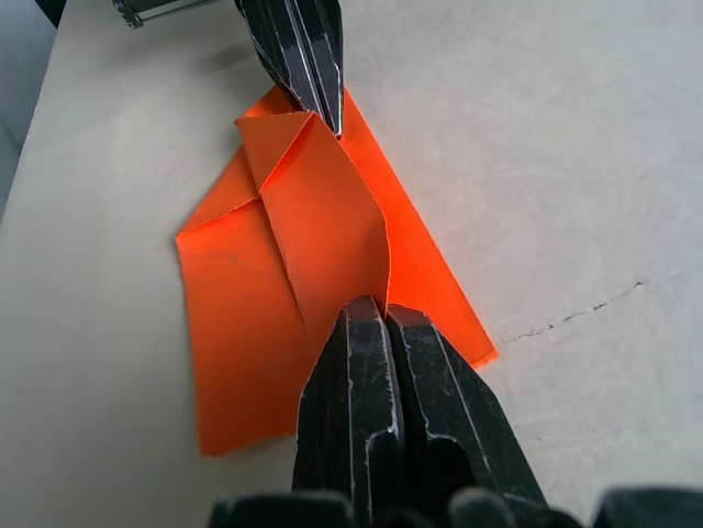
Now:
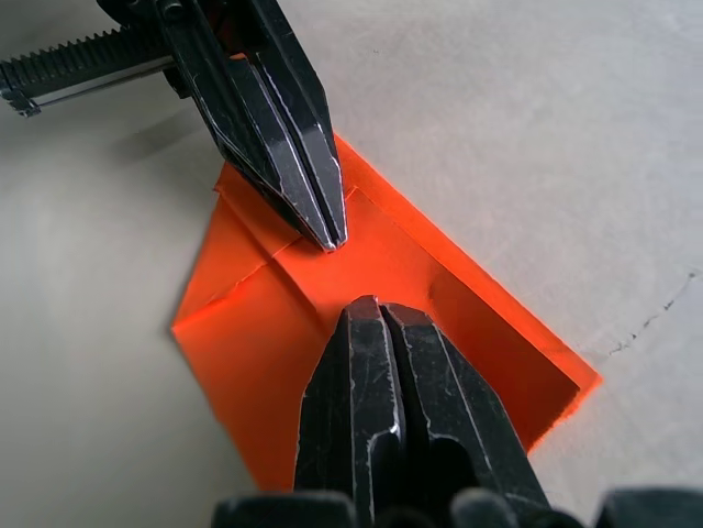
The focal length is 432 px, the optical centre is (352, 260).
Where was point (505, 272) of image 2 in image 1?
[454, 244]
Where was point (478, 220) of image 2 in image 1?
[448, 194]
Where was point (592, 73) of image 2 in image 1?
[627, 65]
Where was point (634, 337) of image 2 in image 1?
[550, 327]
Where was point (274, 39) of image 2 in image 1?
out of view
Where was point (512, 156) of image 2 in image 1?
[506, 140]
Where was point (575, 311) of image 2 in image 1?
[503, 292]
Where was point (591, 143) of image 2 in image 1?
[592, 138]
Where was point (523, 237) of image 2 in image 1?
[484, 216]
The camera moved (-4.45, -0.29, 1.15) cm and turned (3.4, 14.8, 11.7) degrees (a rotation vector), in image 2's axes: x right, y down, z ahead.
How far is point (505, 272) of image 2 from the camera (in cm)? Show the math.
Same point in image 1: (454, 244)
Lens distortion: small
With the camera's turn undone = (454, 244) rotated by (-3.4, -14.8, -11.7) degrees = (339, 261)
Parallax in x = 339 − 505 = -166 px
Pixels from centre = 339 − 352 = -13 px
Depth = (focal length × move right − pixels from centre × move ahead) ÷ parallax = (432 × (-4.45) − (-13) × 1.15) ÷ (-166) = (-1922.4 − (-14.95)) ÷ (-166) = -1907.45 ÷ (-166) = 11.5 cm
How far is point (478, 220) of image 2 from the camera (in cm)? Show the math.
Same point in image 1: (448, 194)
Lens distortion: small
With the camera's turn undone = (448, 194) rotated by (-3.4, -14.8, -11.7) degrees = (323, 215)
Parallax in x = 323 − 478 = -155 px
Pixels from centre = 323 − 352 = -29 px
Depth = (focal length × move right − pixels from centre × move ahead) ÷ parallax = (432 × (-4.45) − (-29) × 1.15) ÷ (-155) = (-1922.4 − (-33.35)) ÷ (-155) = -1889.05 ÷ (-155) = 12.2 cm
